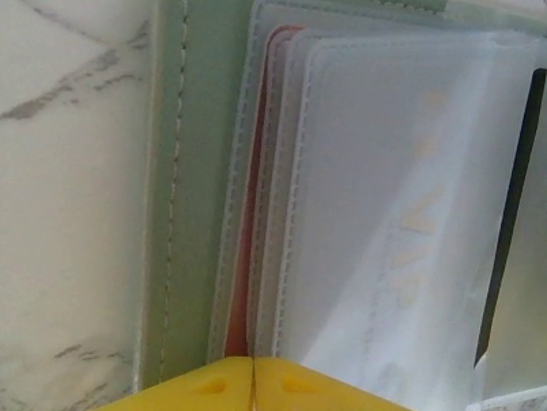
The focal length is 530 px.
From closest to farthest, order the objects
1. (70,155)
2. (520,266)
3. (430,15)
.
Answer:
1. (70,155)
2. (430,15)
3. (520,266)

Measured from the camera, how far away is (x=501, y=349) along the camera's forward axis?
135mm

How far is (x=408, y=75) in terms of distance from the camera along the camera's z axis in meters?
0.089

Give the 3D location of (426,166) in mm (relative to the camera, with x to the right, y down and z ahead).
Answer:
(28, -7, 100)

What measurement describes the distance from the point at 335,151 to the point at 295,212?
12mm

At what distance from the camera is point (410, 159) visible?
0.316 ft

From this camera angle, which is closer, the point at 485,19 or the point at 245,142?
the point at 245,142

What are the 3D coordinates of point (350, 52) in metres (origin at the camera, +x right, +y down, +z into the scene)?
(0.011, -0.023, 0.081)

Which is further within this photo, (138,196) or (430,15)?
(430,15)

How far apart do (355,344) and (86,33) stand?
7.4 centimetres

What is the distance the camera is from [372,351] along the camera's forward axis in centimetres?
10.8

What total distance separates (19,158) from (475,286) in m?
0.099

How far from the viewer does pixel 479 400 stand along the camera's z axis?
13.8 centimetres

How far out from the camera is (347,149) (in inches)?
3.41

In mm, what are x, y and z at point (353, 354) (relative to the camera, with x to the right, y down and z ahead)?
(16, 29, 105)

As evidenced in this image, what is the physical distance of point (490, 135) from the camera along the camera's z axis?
108 mm

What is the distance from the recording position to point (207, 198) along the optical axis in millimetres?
81

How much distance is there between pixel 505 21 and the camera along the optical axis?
4.70 inches

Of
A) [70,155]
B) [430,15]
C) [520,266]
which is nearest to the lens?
[70,155]

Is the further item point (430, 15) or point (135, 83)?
point (430, 15)

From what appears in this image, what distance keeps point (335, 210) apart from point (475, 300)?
0.054m

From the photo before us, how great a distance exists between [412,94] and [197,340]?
0.181 ft

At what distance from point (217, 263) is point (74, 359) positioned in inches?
1.05
